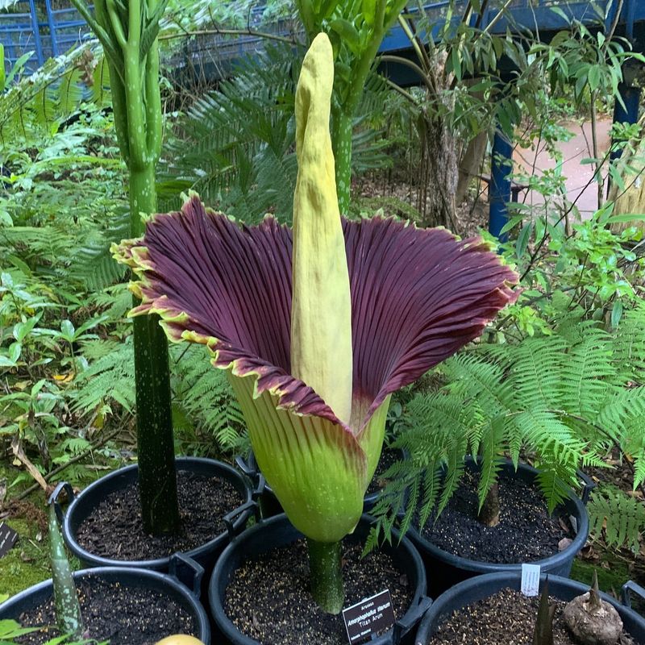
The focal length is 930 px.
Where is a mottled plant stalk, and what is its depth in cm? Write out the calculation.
Position in the image: (64, 582)
Edges: (51, 503), (75, 638)
Size in the image = sqrt((75 - 51)**2 + (638 - 503)**2) = 137 px
Real size ~ 33.4 cm
Distance from the camera = focal length * real size / size in the image = 930 * 33.4 / 137 = 226.7 cm
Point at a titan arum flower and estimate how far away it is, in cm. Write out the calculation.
Position in the image: (317, 324)
Edges: (317, 38), (341, 606)
Size in the image = sqrt((341 - 317)**2 + (606 - 38)**2) = 569 px
Real size ~ 136.1 cm
Distance from the camera = focal length * real size / size in the image = 930 * 136.1 / 569 = 222.4 cm
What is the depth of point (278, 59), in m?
3.404
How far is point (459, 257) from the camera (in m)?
2.321
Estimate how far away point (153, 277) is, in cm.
211.2
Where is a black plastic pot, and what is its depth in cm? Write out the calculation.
Position in the image: (130, 478)
Edges: (62, 520), (251, 502)
Size in the image = sqrt((251 - 62)**2 + (520 - 502)**2) = 190 px
Real size ~ 59.3 cm
Distance from the camera = focal length * real size / size in the image = 930 * 59.3 / 190 = 290.3 cm
